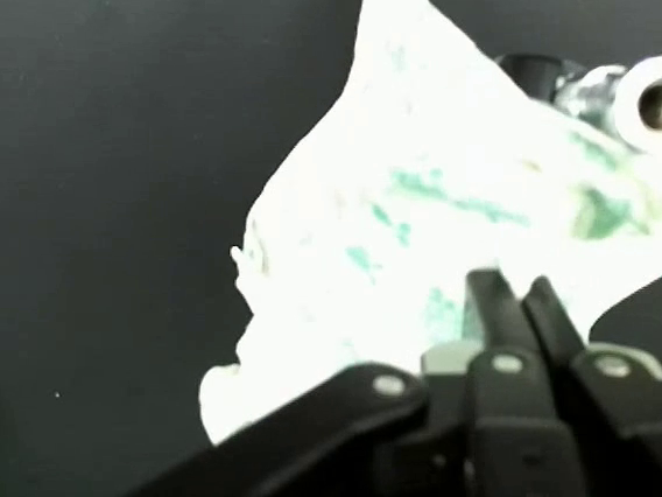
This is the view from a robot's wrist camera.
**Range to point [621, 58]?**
30.8 cm

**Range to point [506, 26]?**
30.1 cm

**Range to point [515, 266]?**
16.9 cm

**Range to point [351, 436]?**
10.9 cm

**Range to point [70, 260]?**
33.3 cm

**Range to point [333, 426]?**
11.0 cm

